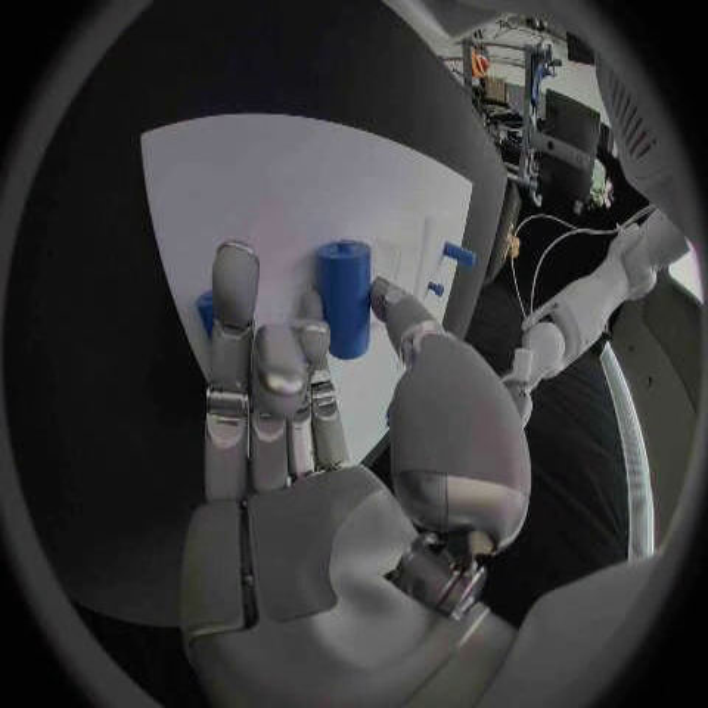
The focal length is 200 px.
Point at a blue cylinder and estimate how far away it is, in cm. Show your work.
Location: (345, 295)
Edge pixels: (320, 300), (369, 300)
Size in the image = 369 − 320 = 49 px
Physical size ≈ 3.0 cm
Depth = focal length × physical size ÷ size in the image = 200 × 3.0 ÷ 49 = 12.2 cm
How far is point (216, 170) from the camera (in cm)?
6.2
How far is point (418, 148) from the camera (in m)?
0.140
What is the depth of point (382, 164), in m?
0.121
